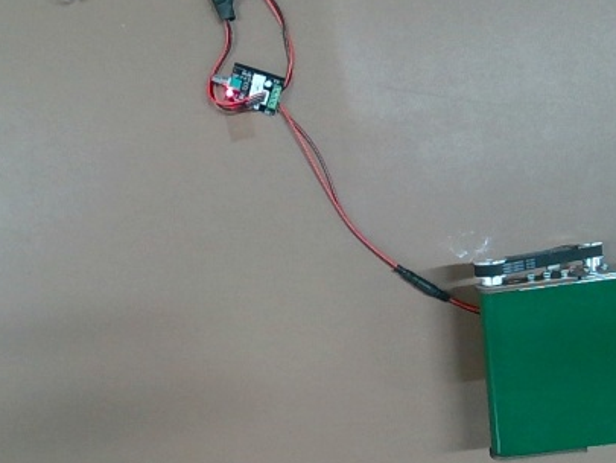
**Question:** What's the depth to the small circuit board located at 253,87?
1) 222.4 centimeters 2) 55.1 centimeters 3) 110.7 centimeters 4) 446.8 centimeters
**Answer:** 2) 55.1 centimeters

**Question:** How far from the camera would you say pixel 507,332 is?
1) 13.2 centimeters 2) 51.8 centimeters 3) 26.2 centimeters 4) 102.5 centimeters
**Answer:** 2) 51.8 centimeters

**Question:** How far back from the lens is pixel 403,331?
1) 29.0 centimeters 2) 20.4 centimeters 3) 58.1 centimeters 4) 41.0 centimeters
**Answer:** 3) 58.1 centimeters

**Question:** Tell me how far into the scene pixel 504,413 sits, measured from the camera.
1) 121.1 centimeters 2) 52.2 centimeters 3) 79.5 centimeters
**Answer:** 2) 52.2 centimeters

**Question:** How far into the scene is pixel 40,52, counting from the camera?
1) 54.7 centimeters 2) 87.5 centimeters
**Answer:** 1) 54.7 centimeters

**Question:** How far is pixel 247,261 from where the picture was taken?
1) 107.1 centimeters 2) 378.3 centimeters 3) 56.9 centimeters 4) 201.2 centimeters
**Answer:** 3) 56.9 centimeters

**Question:** Roughly how far is pixel 40,52 from pixel 228,20 in the actual scene?
1) 37.1 centimeters 2) 18.0 centimeters
**Answer:** 2) 18.0 centimeters

